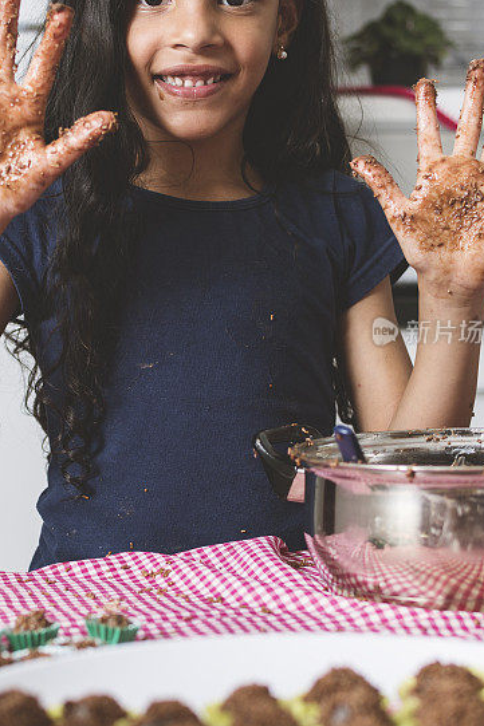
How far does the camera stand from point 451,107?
6.85 ft

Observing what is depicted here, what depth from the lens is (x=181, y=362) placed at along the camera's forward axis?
3.74 feet

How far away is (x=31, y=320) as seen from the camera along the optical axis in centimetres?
116

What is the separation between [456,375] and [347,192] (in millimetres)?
332

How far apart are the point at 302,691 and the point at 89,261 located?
0.69 metres

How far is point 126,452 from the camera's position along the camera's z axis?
1.12 m

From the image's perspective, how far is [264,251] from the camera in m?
1.22

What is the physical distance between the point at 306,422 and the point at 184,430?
0.45 ft

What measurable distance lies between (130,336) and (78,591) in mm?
431

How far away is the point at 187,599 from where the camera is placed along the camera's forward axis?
0.72m

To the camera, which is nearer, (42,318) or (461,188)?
(461,188)

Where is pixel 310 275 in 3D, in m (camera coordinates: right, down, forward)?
(0.07, -0.09, 1.24)

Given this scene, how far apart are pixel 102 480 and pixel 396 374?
1.11 ft

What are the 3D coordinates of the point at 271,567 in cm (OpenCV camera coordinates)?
(2, 13, 76)

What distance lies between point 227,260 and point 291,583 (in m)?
0.53

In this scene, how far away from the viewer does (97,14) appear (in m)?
1.09

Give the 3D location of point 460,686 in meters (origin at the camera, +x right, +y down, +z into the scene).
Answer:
(0.08, 0.13, 0.46)

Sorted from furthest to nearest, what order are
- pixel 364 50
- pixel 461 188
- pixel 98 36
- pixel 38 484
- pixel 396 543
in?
pixel 364 50
pixel 38 484
pixel 98 36
pixel 461 188
pixel 396 543

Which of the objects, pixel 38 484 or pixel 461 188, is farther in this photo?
pixel 38 484

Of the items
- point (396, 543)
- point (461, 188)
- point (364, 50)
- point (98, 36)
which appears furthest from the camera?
point (364, 50)

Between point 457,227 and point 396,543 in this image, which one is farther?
point 457,227

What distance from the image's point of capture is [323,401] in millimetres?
1227

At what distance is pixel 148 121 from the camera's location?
46.2 inches
